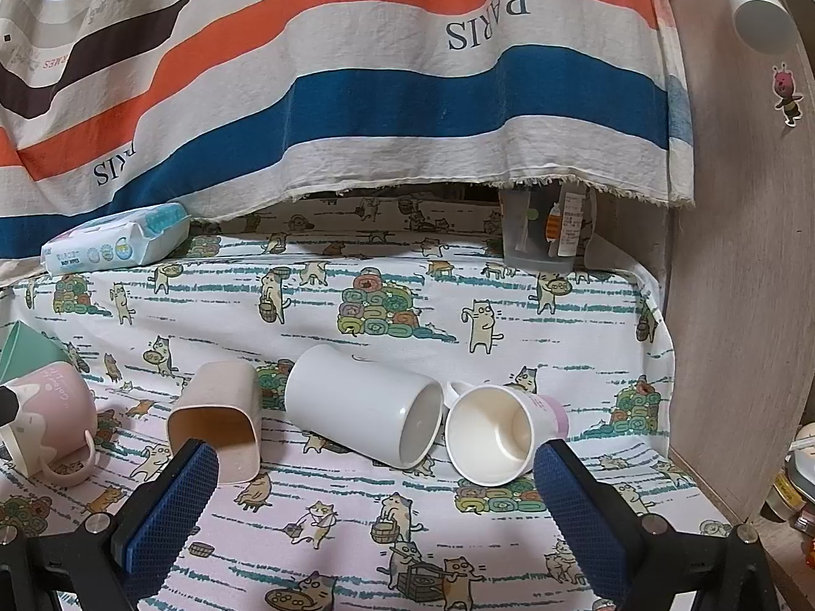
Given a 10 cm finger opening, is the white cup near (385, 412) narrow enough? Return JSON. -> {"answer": true}
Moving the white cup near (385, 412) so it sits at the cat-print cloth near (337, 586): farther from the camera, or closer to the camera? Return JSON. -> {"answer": "closer"}
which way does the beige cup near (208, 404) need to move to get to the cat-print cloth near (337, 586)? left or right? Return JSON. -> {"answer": "right"}
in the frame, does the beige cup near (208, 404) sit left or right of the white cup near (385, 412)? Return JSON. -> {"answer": "left"}
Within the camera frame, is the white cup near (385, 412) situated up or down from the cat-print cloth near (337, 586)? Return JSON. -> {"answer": "up"}
